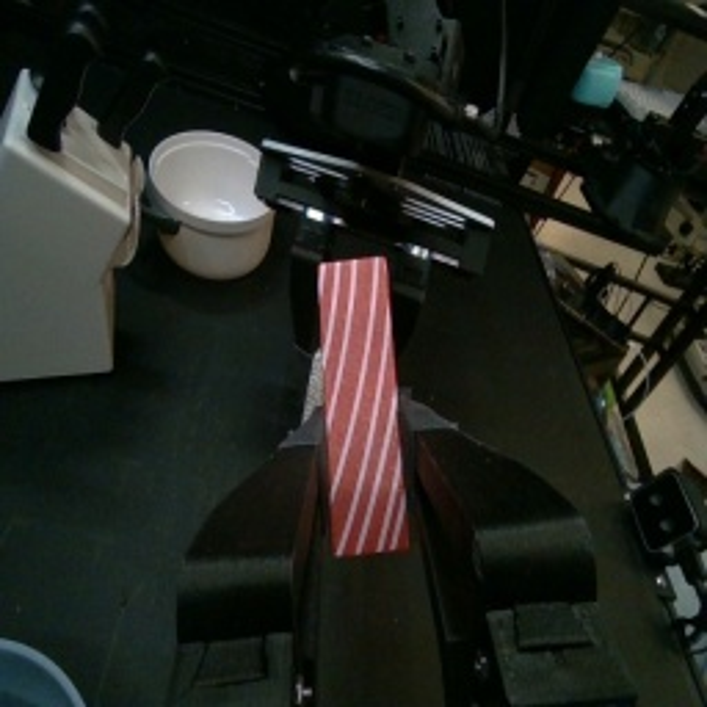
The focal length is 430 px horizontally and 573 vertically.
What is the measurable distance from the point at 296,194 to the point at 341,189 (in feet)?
0.078

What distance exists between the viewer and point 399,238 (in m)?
0.226

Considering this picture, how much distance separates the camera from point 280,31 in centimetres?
70.7

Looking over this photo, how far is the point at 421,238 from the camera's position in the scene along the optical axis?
227mm

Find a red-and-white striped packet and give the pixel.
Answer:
[360, 388]

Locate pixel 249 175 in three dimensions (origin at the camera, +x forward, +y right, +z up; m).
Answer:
(0.461, -0.112, 0.145)

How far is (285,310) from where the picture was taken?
0.423 m

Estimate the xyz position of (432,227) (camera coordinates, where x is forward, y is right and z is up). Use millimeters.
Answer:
(228, 41, 51)

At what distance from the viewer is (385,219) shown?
0.737 ft

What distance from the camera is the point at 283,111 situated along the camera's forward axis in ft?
2.030

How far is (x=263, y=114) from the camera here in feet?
2.039

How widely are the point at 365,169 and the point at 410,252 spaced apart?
39 mm

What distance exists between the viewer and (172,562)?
0.271m
